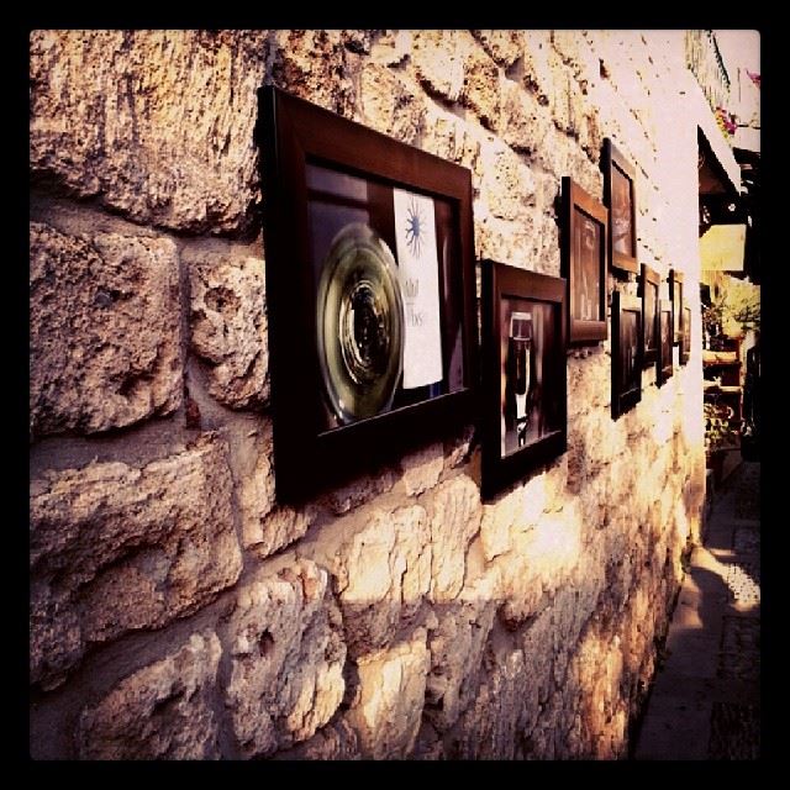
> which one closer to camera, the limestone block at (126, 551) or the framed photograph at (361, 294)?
Going with the limestone block.
